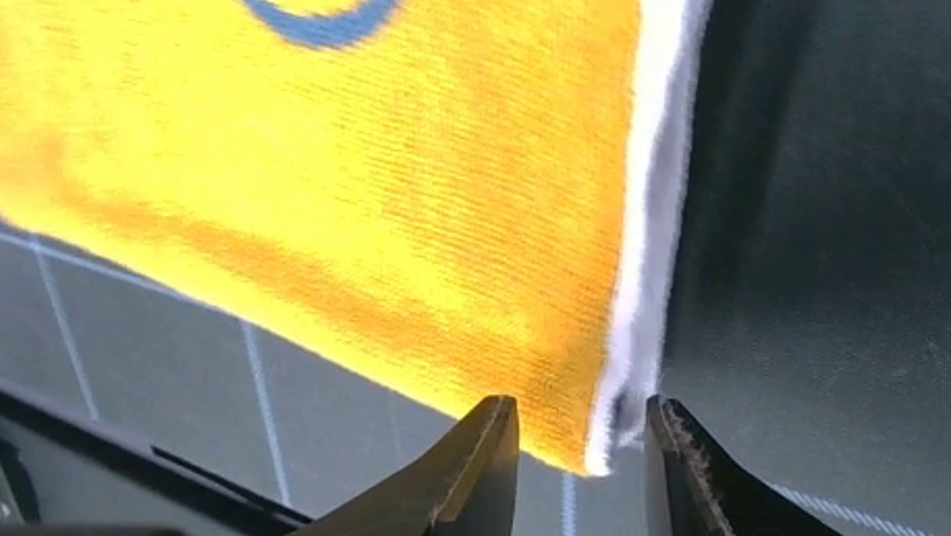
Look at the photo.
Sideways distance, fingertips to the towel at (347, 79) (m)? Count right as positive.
-0.048

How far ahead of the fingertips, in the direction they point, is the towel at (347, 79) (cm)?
6.4

